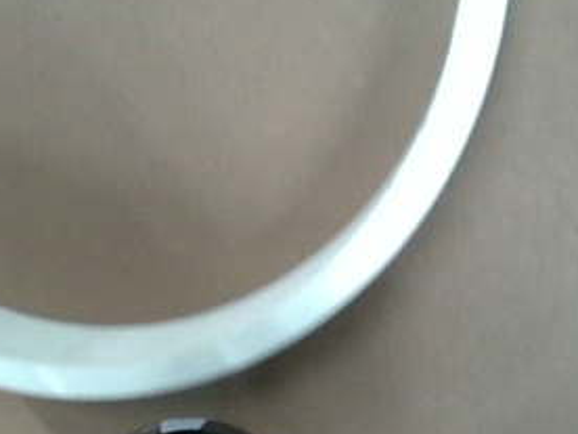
Q: camera to point (432, 177) distance pls
A: Depth: 14.2 cm.
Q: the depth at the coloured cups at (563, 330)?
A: No coloured cups in view, so I can't say.
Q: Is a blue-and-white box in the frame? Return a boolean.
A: false
Q: Give a pixel on a white curved bracket, and its distance along the optical axis in cm.
A: (187, 355), 15.6 cm
